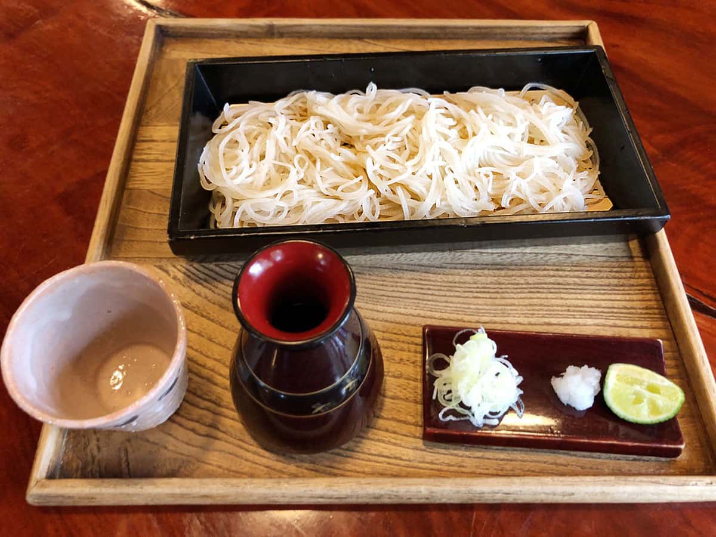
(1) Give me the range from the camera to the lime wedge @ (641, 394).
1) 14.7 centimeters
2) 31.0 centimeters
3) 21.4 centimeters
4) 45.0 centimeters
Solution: 2) 31.0 centimeters
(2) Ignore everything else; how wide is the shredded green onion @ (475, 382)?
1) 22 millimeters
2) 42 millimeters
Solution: 2) 42 millimeters
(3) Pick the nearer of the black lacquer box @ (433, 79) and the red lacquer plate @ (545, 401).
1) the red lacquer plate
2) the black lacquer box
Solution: 1) the red lacquer plate
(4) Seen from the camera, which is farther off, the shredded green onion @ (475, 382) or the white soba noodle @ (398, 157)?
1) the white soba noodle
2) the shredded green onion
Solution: 1) the white soba noodle
